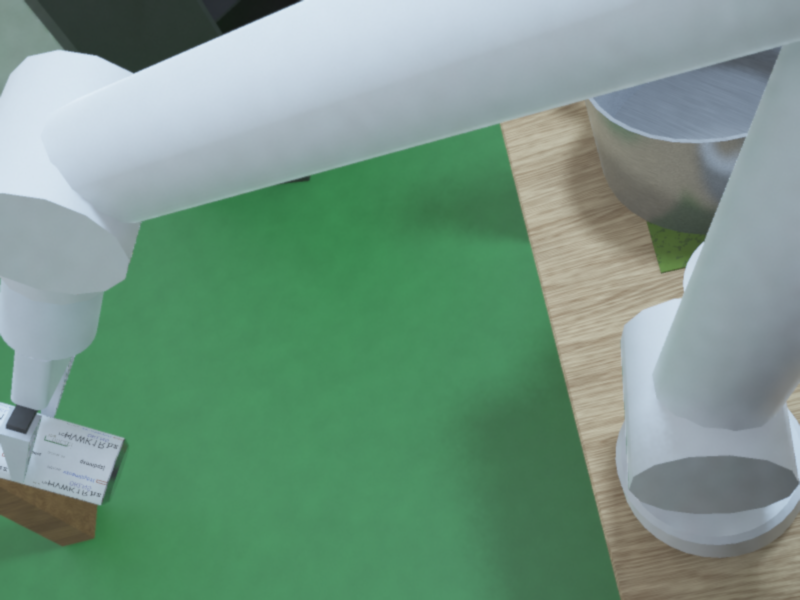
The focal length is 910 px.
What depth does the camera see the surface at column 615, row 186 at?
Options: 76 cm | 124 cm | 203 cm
76 cm
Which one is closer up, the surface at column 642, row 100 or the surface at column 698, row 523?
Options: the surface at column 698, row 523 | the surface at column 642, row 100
the surface at column 698, row 523
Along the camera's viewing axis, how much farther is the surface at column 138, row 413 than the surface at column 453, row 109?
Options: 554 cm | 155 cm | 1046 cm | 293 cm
155 cm
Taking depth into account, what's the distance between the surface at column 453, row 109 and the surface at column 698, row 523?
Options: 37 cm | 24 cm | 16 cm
37 cm
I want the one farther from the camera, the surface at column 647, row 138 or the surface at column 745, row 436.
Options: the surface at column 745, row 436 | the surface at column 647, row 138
the surface at column 647, row 138
